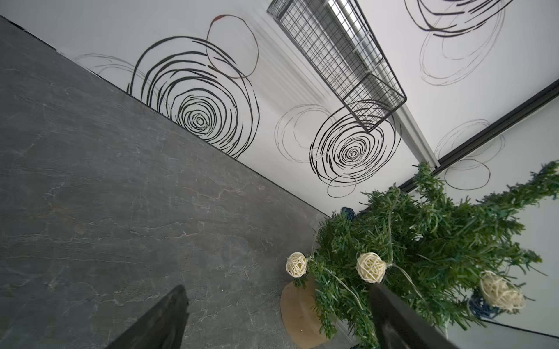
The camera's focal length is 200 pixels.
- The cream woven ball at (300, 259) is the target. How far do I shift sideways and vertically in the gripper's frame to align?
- 2.3 cm right, 7.4 cm down
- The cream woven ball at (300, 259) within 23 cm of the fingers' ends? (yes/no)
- yes
